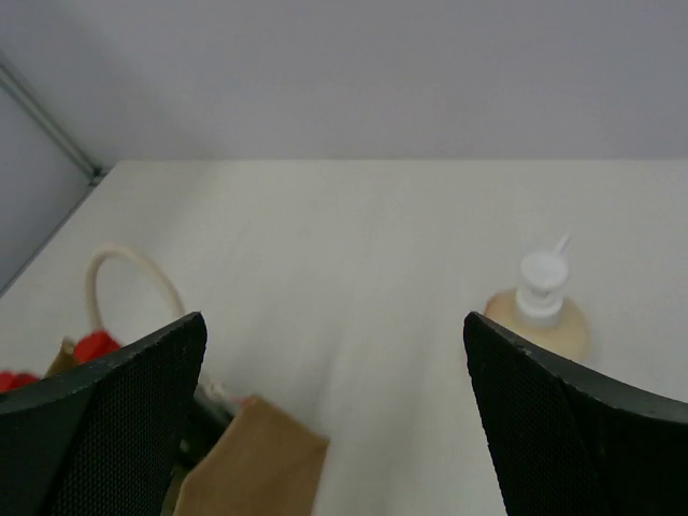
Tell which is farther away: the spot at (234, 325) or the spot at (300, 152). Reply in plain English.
The spot at (300, 152) lies farther out.
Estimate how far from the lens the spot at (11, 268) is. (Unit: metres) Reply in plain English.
I'd say 0.796 m.
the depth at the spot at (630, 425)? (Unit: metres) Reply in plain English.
About 0.064 m.
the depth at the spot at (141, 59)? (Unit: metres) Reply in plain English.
0.646 m.
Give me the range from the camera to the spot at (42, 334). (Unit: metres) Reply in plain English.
That's 0.617 m.
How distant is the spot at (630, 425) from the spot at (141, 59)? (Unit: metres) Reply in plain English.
The distance is about 0.763 m.
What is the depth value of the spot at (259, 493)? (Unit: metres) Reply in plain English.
Approximately 0.322 m.
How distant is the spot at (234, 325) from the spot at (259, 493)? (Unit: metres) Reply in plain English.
0.247 m
